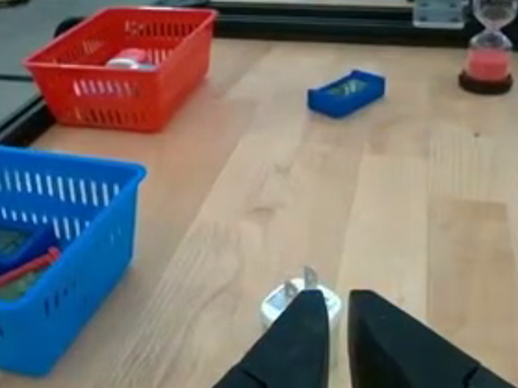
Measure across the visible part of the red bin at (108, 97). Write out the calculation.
Real size ~ 15.0 cm
Opposite edges: (28, 69), (207, 69)
Size in the image = 207 - 28 = 179 px
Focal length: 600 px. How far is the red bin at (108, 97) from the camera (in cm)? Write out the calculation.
Depth = focal length * real size / size in the image = 600 * 15.0 / 179 = 50.3 cm
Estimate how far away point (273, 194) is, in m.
0.394
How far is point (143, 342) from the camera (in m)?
0.288
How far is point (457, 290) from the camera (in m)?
0.311
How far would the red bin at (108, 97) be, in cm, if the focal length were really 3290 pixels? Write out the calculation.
Depth = focal length * real size / size in the image = 3290 * 15.0 / 179 = 275.7 cm
